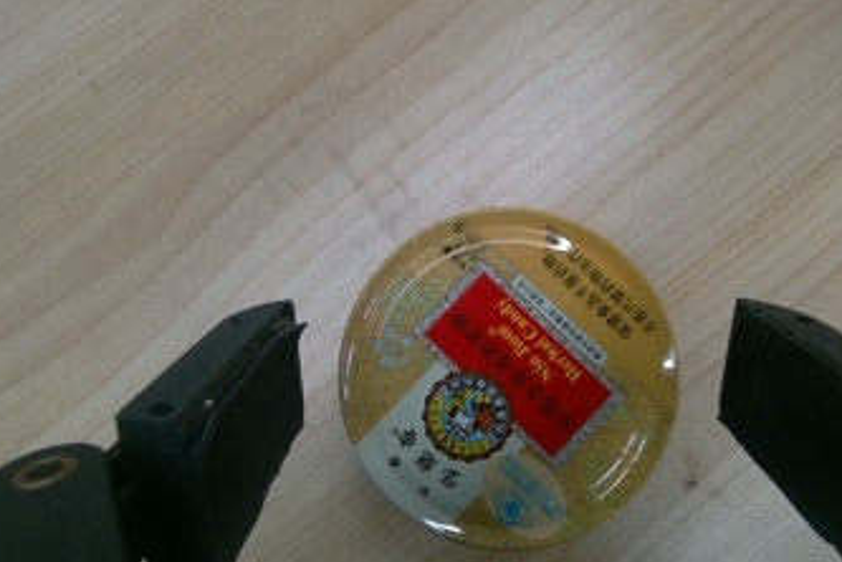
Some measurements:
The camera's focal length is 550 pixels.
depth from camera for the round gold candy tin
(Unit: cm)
around 11.6cm
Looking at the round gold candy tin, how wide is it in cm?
around 7.1cm
